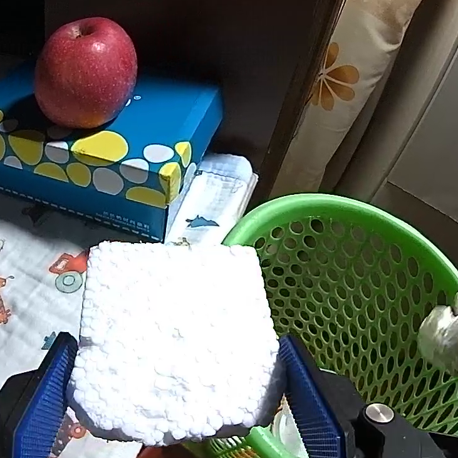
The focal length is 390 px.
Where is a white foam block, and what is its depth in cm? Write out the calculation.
Pixel: (178, 339)
Opposite edges: (80, 342), (278, 346)
Span in pixels = sqrt((278 - 80)^2 + (346 - 342)^2) = 198 px
True span: about 5.9 cm
Depth = focal length * true span / span in pixels = 390 * 5.9 / 198 = 11.6 cm
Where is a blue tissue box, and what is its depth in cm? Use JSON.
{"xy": [126, 173], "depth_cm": 27.7}
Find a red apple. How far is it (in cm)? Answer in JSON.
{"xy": [88, 65], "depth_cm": 25.1}
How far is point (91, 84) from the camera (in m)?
0.257
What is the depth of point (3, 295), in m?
0.290
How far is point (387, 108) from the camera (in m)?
0.669
